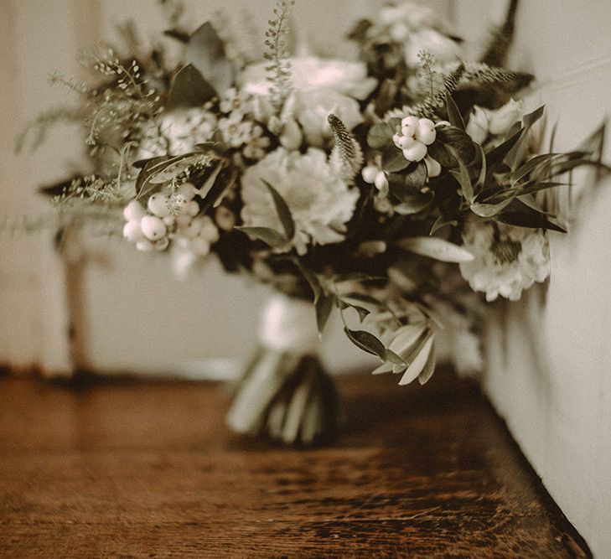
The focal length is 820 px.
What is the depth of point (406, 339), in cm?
56.2
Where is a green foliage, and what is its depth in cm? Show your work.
Position in the image: (209, 60)
Endpoints: (199, 27), (221, 95)
Apparent size = √((221 - 199)² + (95 - 27)²) = 71 px
True size ≈ 5.2 cm
Distance = focal length · true size / apparent size = 820 · 5.2 / 71 = 60.1 cm
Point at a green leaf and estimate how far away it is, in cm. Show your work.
Position in the image: (436, 249)
Endpoints: (397, 241), (473, 257)
Apparent size = √((473 - 397)² + (257 - 241)²) = 78 px
True size ≈ 5.6 cm
Distance = focal length · true size / apparent size = 820 · 5.6 / 78 = 58.9 cm
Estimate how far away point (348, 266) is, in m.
0.626
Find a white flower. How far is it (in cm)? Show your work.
Position in the image: (313, 76)
Endpoints: (241, 76), (375, 81)
Apparent size = √((375 - 241)² + (81 - 76)²) = 134 px
True size ≈ 9.9 cm
Distance = focal length · true size / apparent size = 820 · 9.9 / 134 = 60.6 cm
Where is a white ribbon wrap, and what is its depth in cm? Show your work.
Position in the image: (289, 325)
Endpoints: (266, 305), (317, 349)
Apparent size = √((317 - 266)² + (349 - 305)²) = 67 px
True size ≈ 5.8 cm
Distance = focal length · true size / apparent size = 820 · 5.8 / 67 = 71.0 cm
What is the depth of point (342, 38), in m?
0.817
